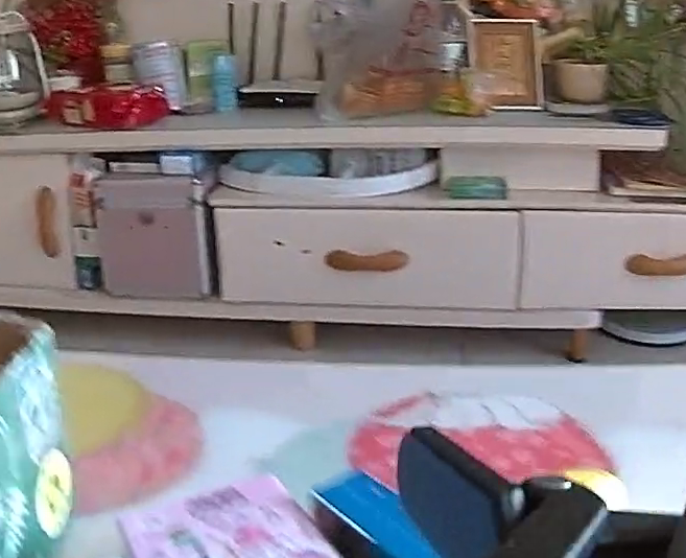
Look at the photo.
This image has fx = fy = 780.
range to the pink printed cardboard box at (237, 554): 0.27 m.
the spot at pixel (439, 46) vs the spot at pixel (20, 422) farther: The spot at pixel (439, 46).
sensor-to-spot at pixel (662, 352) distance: 1.33 m.
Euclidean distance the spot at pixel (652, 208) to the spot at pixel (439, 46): 0.46 m.
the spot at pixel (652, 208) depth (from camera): 1.24 m.
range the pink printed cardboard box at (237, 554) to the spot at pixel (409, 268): 1.07 m.
